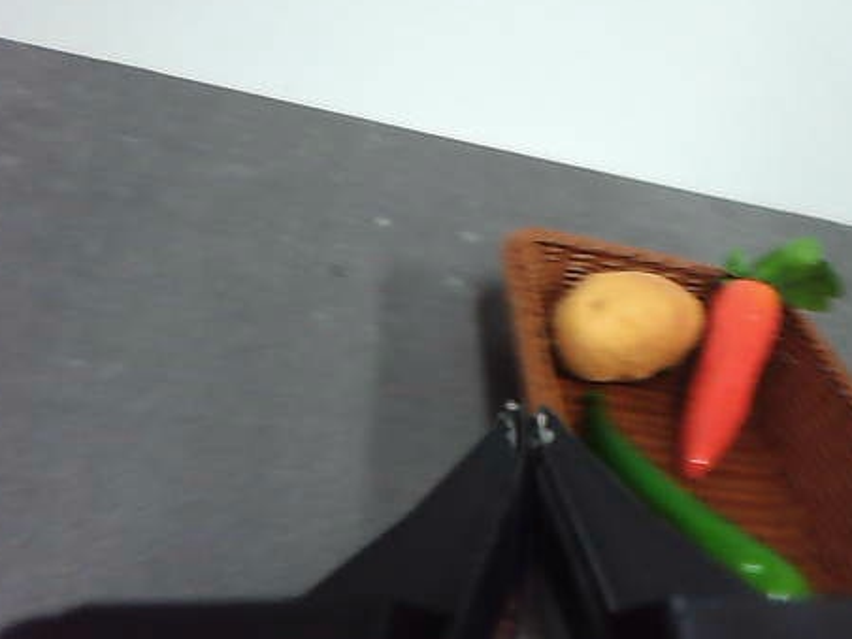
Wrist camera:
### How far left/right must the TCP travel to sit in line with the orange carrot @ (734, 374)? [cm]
11.1 centimeters to the right.

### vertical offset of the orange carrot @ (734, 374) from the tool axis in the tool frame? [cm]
14.7 centimeters down.

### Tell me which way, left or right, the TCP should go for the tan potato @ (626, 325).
Right.

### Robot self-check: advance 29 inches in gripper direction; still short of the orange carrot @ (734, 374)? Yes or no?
No.

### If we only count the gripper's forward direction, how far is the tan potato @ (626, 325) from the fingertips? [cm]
~30.2 centimeters.

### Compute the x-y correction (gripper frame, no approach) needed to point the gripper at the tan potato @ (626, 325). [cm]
5.2 centimeters to the right, 12.0 centimeters down.

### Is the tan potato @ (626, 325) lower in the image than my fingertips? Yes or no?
No.

